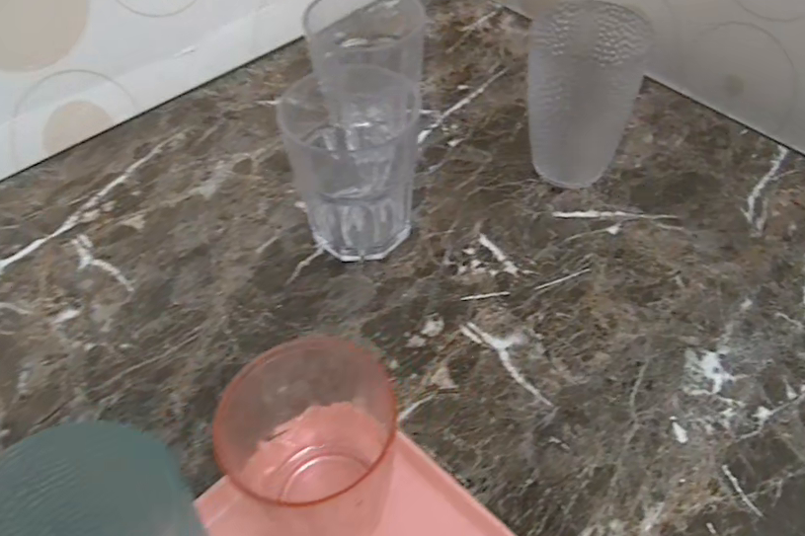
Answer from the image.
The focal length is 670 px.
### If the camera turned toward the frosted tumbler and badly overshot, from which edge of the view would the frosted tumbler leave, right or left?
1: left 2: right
1

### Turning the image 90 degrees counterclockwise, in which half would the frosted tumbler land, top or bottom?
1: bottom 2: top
2

